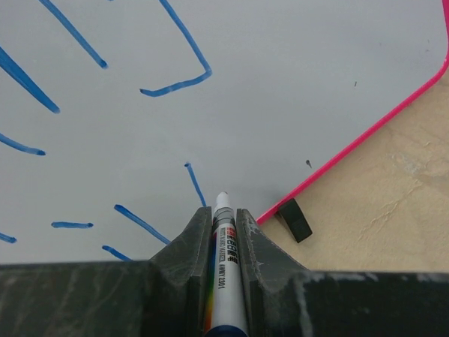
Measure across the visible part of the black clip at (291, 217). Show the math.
Physical size ~ 2.9 cm
Opposite edges: (283, 204), (305, 238)
Apparent size = sqrt((305 - 283)**2 + (238 - 204)**2) = 40 px
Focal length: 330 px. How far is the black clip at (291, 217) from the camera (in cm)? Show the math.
Distance = focal length * physical size / apparent size = 330 * 2.9 / 40 = 23.9 cm
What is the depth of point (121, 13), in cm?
15.0
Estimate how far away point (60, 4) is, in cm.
14.0
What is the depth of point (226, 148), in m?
0.20
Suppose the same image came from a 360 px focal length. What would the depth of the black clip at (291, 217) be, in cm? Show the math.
Distance = focal length * physical size / apparent size = 360 * 2.9 / 40 = 26.1 cm
